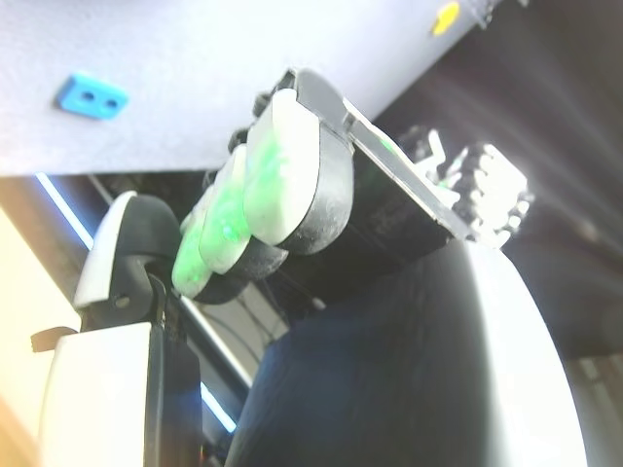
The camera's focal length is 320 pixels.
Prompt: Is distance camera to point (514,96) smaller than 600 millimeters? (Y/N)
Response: N

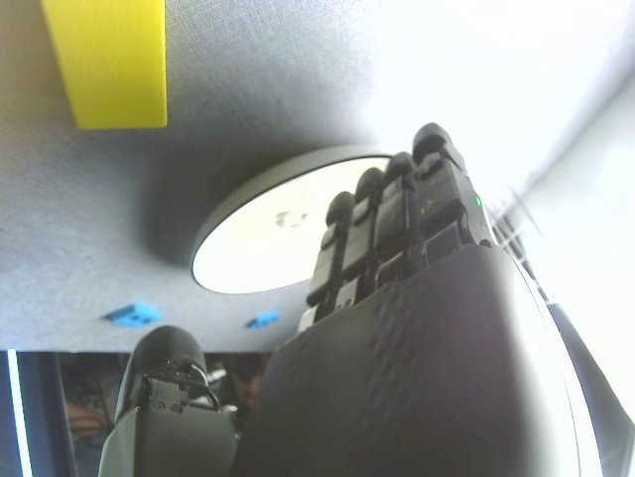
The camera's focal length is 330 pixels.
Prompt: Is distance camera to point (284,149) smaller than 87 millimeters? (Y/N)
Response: N

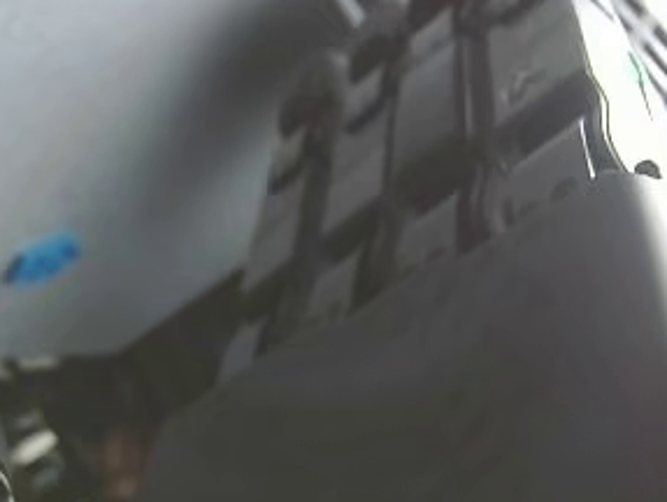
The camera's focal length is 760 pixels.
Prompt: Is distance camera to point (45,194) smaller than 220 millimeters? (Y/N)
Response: N

